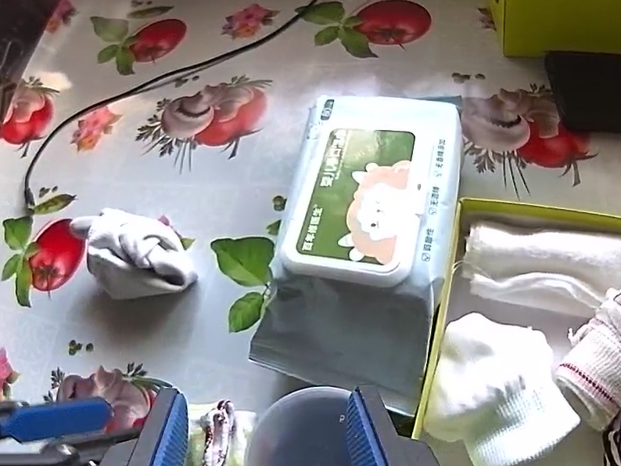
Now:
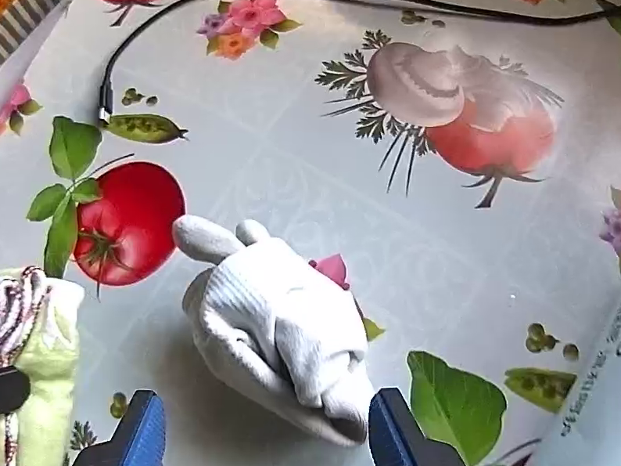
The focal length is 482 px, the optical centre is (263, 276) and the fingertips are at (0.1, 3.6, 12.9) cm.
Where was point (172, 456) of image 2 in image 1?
[105, 359]
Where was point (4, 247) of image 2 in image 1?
out of view
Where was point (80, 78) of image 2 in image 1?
[12, 194]
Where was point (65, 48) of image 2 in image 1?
out of view
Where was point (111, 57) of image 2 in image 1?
[25, 175]
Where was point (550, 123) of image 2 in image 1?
[264, 97]
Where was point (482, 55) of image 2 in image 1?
[221, 82]
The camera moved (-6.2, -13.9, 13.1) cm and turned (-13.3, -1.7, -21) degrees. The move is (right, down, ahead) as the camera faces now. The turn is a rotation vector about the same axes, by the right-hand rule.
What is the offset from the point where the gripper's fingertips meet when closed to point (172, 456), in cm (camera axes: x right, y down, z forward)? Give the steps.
In image 1: (105, 359)
Lens distortion: large, but it has little effect on this depth
Without the rotation = (105, 359) rotated by (13.3, 1.7, 21) degrees = (122, 190)
Parallax in y = 190 - 456 = -266 px
Pixels from centre = 190 - 276 = -86 px
Depth = (focal length * move down - pixels from centre * move ahead) / parallax = (482 * (-13.9) - (-86) * 13.1) / (-266) = (-6699.8 - (-1126.6)) / (-266) = -5573.2 / (-266) = 21.0 cm
Right of the camera ≈ -4.2 cm
Down from the camera ≈ 8.3 cm
From the fingertips = (right, down, depth) - fingertips = (-4.2, 8.3, 21.0) - (0.1, 3.6, 12.9) = (-4.3, 4.7, 8.1) cm
Between the fingers? no
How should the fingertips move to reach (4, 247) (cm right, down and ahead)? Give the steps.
In image 1: out of view, so can't triangulate
Depth by eye ≈ 25.8 cm
Right of the camera ≈ -15.5 cm
Down from the camera ≈ -1.8 cm
From the fingertips = (right, down, depth) - fingertips = (-15.5, -1.8, 25.8) - (0.1, 3.6, 12.9) = (-15.6, -5.4, 12.9) cm
Between the fingers? no
